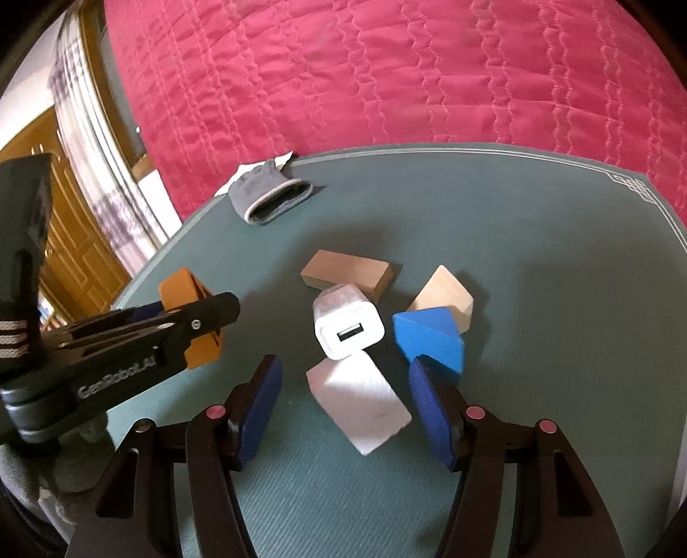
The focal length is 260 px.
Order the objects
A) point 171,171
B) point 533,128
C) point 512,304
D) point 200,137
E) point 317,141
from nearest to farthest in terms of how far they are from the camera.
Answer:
1. point 512,304
2. point 533,128
3. point 317,141
4. point 200,137
5. point 171,171

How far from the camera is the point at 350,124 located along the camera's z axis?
14.74 inches

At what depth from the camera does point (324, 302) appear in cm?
13.9

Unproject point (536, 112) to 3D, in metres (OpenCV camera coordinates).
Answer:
(0.275, -0.254, 0.235)

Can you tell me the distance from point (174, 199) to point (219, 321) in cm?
82.1

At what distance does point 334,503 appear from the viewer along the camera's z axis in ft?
0.30

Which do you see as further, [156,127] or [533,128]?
[156,127]

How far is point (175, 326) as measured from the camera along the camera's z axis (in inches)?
3.56

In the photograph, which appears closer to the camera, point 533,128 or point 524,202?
point 524,202

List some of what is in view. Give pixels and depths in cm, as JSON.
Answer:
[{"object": "white block", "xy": [361, 397], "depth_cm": 10.5}]

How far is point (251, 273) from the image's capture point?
230 mm

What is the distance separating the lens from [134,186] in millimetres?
1268

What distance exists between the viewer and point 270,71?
1.100 feet

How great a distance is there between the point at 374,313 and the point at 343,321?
0.01 meters

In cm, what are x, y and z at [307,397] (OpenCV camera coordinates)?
(-2.0, 5.8, 13.6)

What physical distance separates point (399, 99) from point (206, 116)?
1.407 feet

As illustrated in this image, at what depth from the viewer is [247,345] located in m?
0.17
